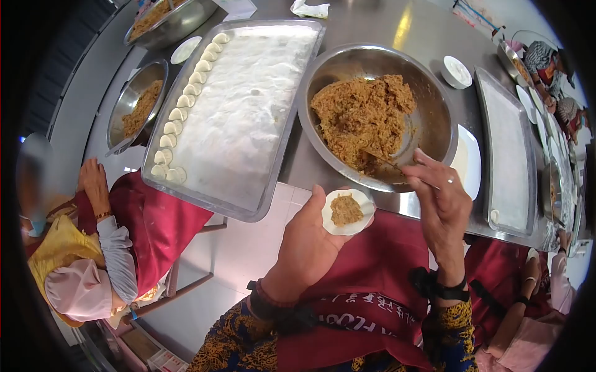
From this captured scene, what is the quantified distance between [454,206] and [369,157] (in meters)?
0.172

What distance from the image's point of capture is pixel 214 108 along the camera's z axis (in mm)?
367

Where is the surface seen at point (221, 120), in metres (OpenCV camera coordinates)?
(-0.185, -0.143, 0.363)

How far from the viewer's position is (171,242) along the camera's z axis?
15.85 inches

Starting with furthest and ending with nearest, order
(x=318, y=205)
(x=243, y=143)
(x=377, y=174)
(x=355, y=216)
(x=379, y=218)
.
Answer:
(x=379, y=218) → (x=243, y=143) → (x=377, y=174) → (x=355, y=216) → (x=318, y=205)

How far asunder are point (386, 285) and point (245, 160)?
366 mm

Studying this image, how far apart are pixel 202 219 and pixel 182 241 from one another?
0.097 metres

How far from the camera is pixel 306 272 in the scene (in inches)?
8.39

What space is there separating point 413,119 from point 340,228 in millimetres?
284

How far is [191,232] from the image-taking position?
1.588 ft

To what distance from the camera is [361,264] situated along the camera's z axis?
386 mm

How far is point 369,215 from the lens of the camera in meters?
0.263

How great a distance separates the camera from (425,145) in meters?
0.316

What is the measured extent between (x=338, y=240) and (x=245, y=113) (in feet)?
0.996

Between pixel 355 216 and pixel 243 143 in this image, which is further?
pixel 243 143

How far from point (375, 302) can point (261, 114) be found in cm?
42.9

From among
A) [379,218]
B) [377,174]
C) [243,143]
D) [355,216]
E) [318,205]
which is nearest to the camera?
[318,205]

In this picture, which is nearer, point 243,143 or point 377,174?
point 377,174

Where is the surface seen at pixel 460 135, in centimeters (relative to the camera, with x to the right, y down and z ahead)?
(34.4, -11.7, 31.5)

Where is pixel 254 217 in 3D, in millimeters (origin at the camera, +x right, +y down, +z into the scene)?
(-85, 48, 292)

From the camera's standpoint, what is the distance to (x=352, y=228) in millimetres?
255

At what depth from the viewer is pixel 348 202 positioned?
26.9 cm
